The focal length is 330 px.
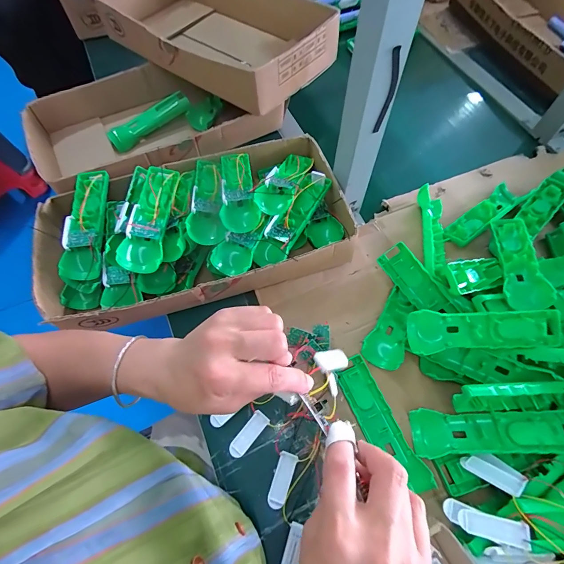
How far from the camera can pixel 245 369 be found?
218mm

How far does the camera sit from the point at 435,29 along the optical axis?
82.5cm

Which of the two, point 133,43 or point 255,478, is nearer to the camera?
point 255,478

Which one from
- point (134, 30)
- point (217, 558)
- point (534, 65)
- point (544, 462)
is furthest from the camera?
point (534, 65)

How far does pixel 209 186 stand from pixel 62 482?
0.394 metres

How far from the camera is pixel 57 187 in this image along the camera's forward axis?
51.1cm

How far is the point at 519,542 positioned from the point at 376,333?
0.236 metres

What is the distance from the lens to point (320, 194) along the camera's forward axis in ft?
1.648

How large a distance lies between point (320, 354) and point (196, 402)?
17.8 centimetres

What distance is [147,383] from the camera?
0.829 feet

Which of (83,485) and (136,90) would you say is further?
(136,90)

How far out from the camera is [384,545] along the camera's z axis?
179 millimetres

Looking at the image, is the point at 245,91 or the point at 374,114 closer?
the point at 374,114

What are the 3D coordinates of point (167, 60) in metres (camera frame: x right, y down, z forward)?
(-0.210, -0.405, 0.609)

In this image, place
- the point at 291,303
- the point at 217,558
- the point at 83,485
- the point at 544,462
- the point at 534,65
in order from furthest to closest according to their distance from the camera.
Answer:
1. the point at 534,65
2. the point at 291,303
3. the point at 544,462
4. the point at 217,558
5. the point at 83,485

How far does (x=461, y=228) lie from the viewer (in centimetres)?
51.6

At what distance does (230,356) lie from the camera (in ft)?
0.705

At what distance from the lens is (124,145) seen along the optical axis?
2.087 ft

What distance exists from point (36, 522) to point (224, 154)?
1.572ft

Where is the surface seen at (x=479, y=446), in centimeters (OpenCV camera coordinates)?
(21.5, 17.9, 36.3)

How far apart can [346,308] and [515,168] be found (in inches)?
17.15

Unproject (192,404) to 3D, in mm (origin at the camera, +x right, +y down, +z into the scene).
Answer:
(-61, 83, 225)

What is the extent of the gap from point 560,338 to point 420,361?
152mm
